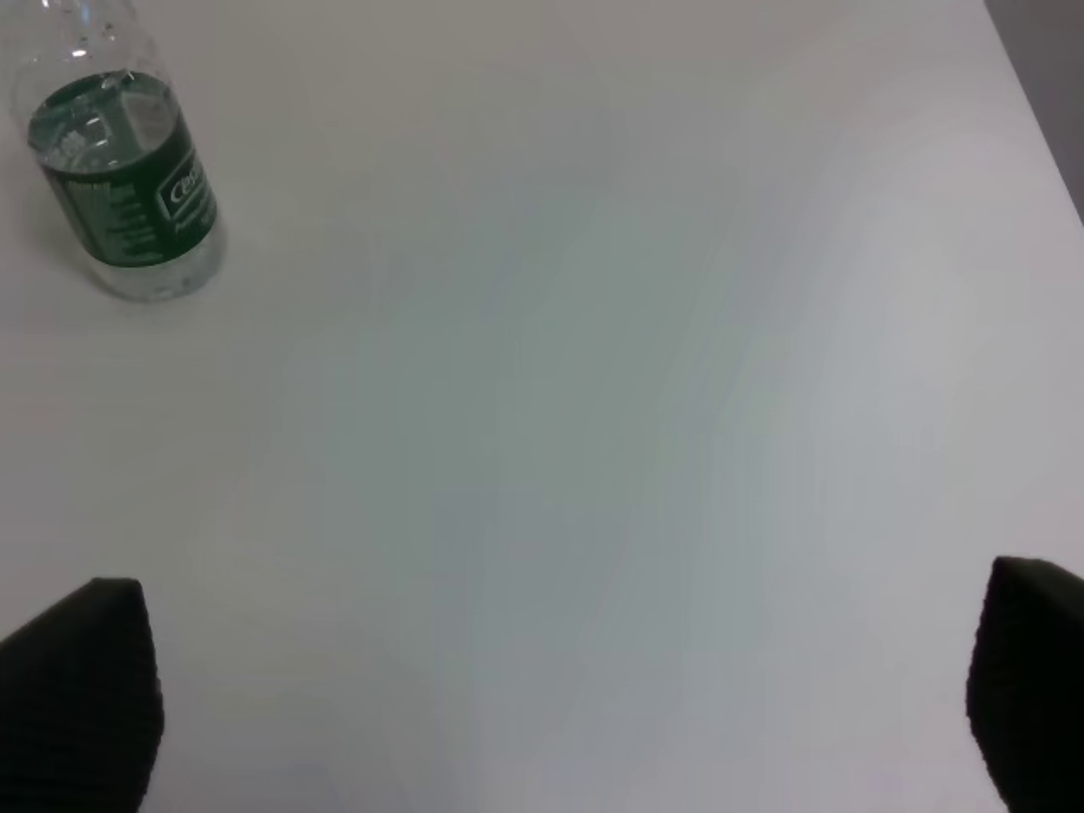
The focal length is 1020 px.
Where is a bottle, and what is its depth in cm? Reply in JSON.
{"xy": [95, 110], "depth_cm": 37.4}
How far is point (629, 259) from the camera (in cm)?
46.2
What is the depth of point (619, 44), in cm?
55.4
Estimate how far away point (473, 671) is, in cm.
34.8
